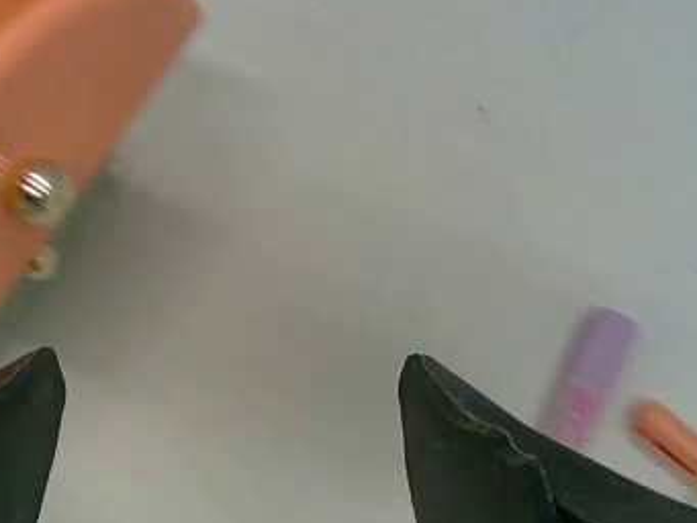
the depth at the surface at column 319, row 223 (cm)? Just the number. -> 47.9
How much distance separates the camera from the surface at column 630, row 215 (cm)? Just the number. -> 47.2
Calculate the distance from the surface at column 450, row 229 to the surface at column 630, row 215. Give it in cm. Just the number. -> 10.0
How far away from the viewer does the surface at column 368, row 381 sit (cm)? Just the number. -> 43.9
